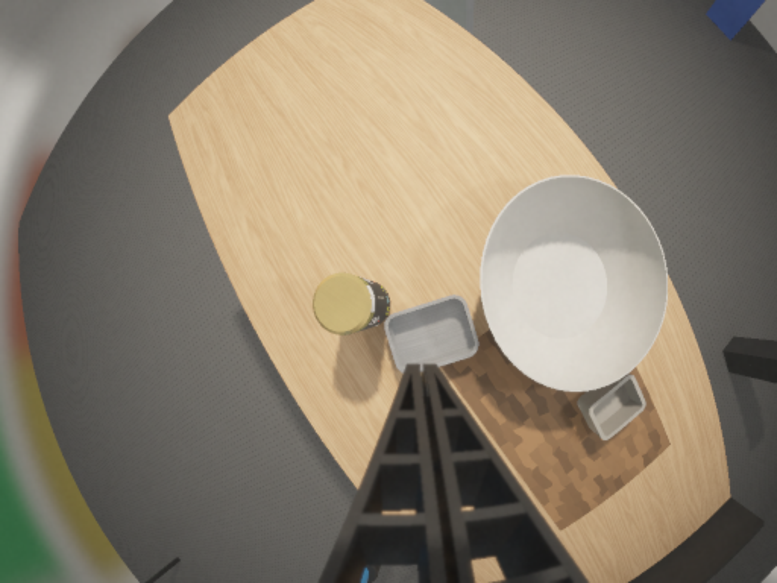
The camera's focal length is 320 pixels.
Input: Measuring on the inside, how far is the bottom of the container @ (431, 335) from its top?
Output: 3 centimeters.
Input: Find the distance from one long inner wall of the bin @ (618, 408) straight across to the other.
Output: 5 centimeters.
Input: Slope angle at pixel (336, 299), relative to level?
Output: 0 degrees.
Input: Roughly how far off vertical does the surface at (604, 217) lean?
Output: 36 degrees.
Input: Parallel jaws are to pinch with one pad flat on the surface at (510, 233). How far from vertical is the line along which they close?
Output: 52 degrees.
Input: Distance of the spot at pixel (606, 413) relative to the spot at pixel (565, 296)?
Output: 19 centimeters.
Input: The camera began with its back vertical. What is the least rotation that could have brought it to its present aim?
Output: 80 degrees.
